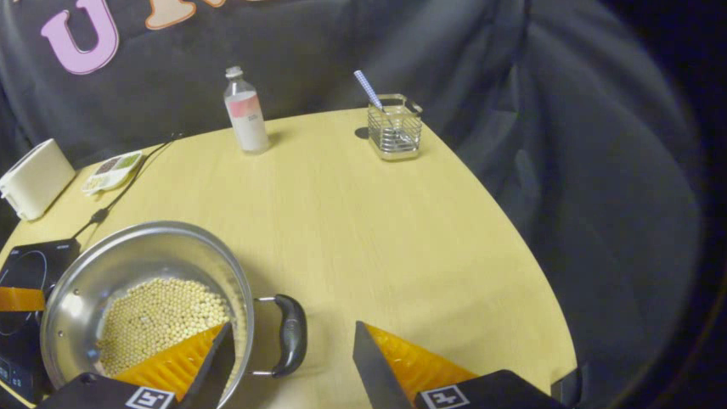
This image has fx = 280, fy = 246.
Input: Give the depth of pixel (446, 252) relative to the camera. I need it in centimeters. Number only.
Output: 32.8
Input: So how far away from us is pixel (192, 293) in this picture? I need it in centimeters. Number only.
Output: 25.9
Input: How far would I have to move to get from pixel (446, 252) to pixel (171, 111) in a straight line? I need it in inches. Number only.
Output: 28.1
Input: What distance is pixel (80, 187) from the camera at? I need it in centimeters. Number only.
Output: 43.1
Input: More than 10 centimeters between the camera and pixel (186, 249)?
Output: yes
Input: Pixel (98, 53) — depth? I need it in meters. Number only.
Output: 0.328
